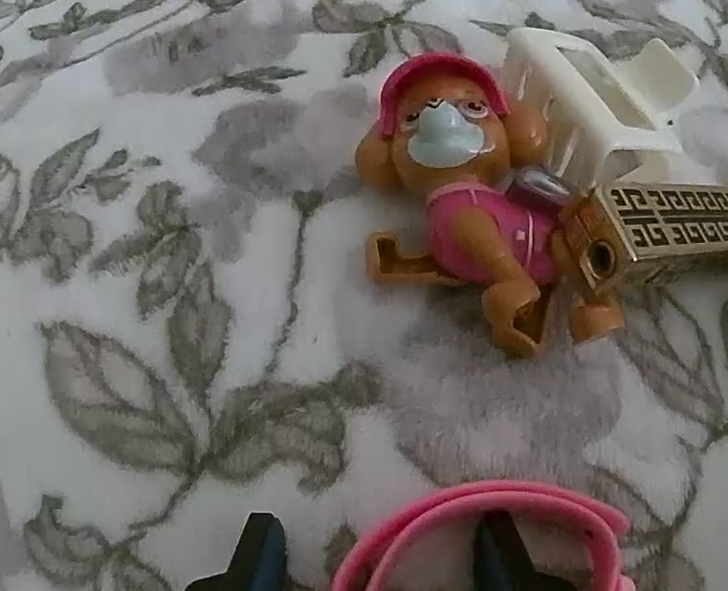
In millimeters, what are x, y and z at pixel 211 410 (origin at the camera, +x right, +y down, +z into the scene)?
(-36, 27, 135)

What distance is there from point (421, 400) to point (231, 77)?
130 mm

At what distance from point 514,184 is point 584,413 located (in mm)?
56

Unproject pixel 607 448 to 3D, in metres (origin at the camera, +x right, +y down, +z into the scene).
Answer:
(0.057, 0.034, 0.125)

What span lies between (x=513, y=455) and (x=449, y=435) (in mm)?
15

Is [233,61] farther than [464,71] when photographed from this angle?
Yes

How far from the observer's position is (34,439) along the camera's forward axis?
0.134 meters

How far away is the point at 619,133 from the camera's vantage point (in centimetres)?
13.5

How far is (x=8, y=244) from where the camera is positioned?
0.543 ft

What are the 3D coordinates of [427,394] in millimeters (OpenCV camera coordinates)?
(15, 23, 135)

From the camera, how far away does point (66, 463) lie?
131 mm

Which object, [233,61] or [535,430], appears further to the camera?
[233,61]

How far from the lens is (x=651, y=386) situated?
0.434 feet

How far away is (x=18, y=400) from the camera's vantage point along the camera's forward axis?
13.9 cm

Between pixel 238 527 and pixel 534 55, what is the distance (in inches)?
5.63

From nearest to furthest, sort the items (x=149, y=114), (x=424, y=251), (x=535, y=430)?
(x=535, y=430), (x=424, y=251), (x=149, y=114)

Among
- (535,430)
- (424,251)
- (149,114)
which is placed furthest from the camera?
(149,114)

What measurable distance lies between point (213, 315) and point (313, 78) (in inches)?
3.58

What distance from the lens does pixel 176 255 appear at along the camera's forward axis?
15.8cm

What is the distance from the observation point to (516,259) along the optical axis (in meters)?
0.123

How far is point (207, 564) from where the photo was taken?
118mm

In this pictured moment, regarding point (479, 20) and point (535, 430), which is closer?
point (535, 430)
